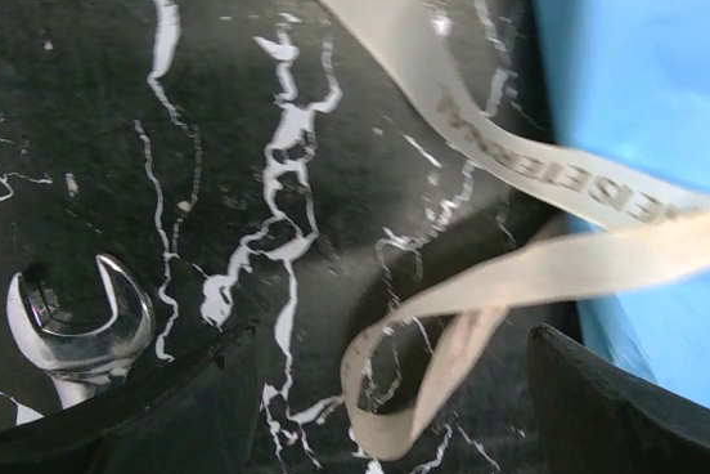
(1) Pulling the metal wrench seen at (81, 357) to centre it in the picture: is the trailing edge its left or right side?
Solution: left
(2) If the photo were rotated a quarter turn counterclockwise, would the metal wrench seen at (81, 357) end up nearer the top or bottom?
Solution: bottom
